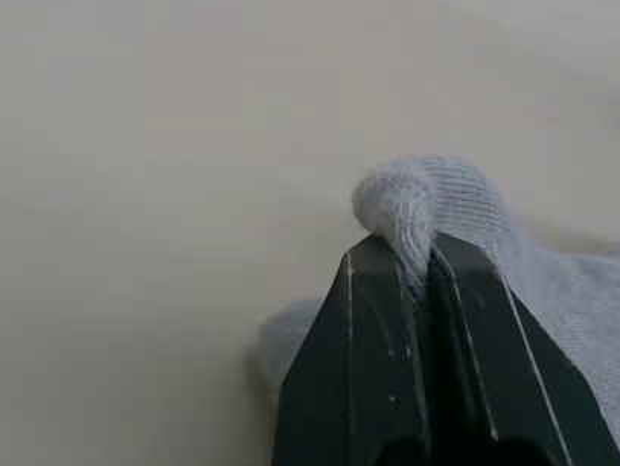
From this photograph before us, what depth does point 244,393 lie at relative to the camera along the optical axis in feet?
0.384

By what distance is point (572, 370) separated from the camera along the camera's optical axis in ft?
0.211

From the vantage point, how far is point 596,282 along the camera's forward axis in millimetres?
133

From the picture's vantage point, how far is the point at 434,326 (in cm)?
7.3

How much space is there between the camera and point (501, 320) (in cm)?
6.8

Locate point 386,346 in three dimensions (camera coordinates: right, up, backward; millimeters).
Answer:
(8, -12, -64)

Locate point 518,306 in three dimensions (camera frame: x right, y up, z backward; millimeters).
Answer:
(25, -9, -70)

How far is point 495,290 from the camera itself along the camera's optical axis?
0.072 meters

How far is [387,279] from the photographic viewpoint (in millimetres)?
73

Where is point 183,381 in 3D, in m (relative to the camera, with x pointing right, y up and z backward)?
(-0.024, -0.028, -0.115)

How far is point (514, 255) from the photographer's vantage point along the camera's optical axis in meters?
0.104

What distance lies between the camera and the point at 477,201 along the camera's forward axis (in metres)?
0.102
